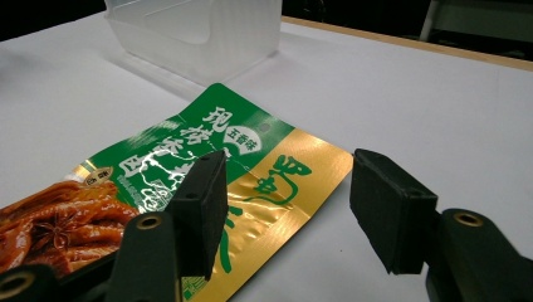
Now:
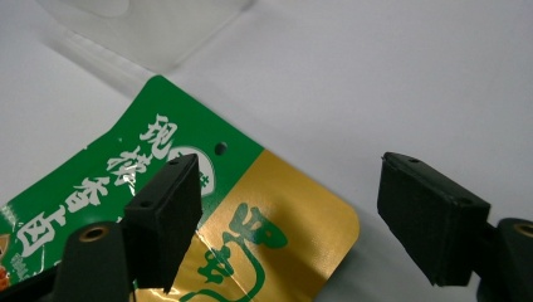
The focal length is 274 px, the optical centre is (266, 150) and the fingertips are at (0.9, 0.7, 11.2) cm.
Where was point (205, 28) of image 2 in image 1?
[245, 62]
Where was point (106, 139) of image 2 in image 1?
[176, 118]
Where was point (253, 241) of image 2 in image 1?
[289, 173]
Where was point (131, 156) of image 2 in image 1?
[196, 130]
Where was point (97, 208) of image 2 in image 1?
[176, 155]
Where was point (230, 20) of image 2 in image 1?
[260, 61]
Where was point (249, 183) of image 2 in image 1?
[286, 144]
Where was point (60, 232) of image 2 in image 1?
[151, 166]
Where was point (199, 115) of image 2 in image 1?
[248, 108]
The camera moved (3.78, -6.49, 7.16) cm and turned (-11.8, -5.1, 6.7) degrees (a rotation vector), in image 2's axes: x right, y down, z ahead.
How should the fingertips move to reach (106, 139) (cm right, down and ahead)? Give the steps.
Same point in image 1: (176, 118)
Lens distortion: small
Without the rotation = (176, 118) rotated by (11.8, 5.1, -6.7) degrees = (193, 70)
Parallax in x = 193 − 106 = 87 px
Pixels from centre = 193 − 266 = -73 px
Depth = (focal length × move right − pixels from centre × move ahead) ÷ parallax = (274 × 3.78 − (-73) × 7.16) ÷ 87 = (1035.72 − (-522.68)) ÷ 87 = 1558.4 ÷ 87 = 17.9 cm
Right of the camera = (x − centre x) × depth ÷ focal length = (106 − 266) × 17.9 ÷ 274 = -10.5 cm
Down from the camera = (y − centre y) × depth ÷ focal length = (139 − 150) × 17.9 ÷ 274 = -0.7 cm
From the fingertips = (right, down, depth) − fingertips = (-10.5, -0.7, 17.9) − (0.9, 0.7, 11.2) = (-11.4, -1.4, 6.7) cm
Between the fingers? no
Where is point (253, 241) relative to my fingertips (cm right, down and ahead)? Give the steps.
Same point in image 1: (289, 173)
Lens distortion: small
Without the rotation = (289, 173) rotated by (11.8, 5.1, -6.7) degrees = (313, 112)
Parallax in y = 112 − 241 = -129 px
Pixels from centre = 112 − 150 = -38 px
Depth = (focal length × move down − pixels from centre × move ahead) ÷ parallax = (274 × (-6.49) − (-38) × 7.16) ÷ (-129) = (-1778.26 − (-272.08)) ÷ (-129) = -1506.18 ÷ (-129) = 11.7 cm
Right of the camera = (x − centre x) × depth ÷ focal length = (253 − 266) × 11.7 ÷ 274 = -0.6 cm
Down from the camera = (y − centre y) × depth ÷ focal length = (241 − 150) × 11.7 ÷ 274 = 3.9 cm
From the fingertips = (right, down, depth) − fingertips = (-0.6, 3.9, 11.7) − (0.9, 0.7, 11.2) = (-1.5, 3.2, 0.5) cm
Between the fingers? no
